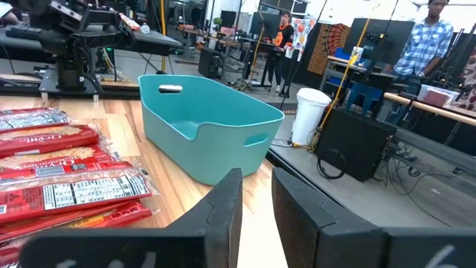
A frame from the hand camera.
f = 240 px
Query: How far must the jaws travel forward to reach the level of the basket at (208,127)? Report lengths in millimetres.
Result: 236
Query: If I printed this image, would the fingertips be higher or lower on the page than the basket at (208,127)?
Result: lower
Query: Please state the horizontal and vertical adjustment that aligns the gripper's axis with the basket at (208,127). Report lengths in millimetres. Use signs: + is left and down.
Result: +51, +57
